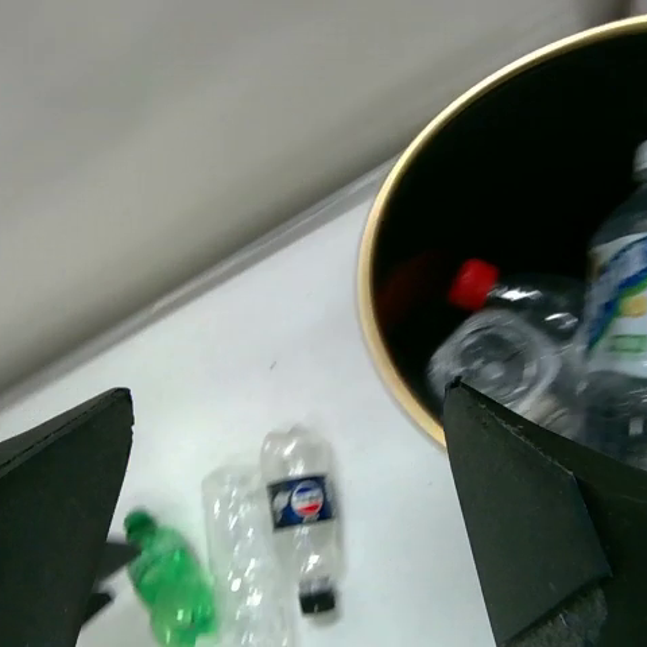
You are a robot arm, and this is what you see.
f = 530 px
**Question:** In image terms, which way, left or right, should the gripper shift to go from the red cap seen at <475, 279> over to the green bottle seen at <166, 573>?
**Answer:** Left.

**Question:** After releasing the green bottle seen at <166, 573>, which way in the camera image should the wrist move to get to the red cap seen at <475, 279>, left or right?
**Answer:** Right.

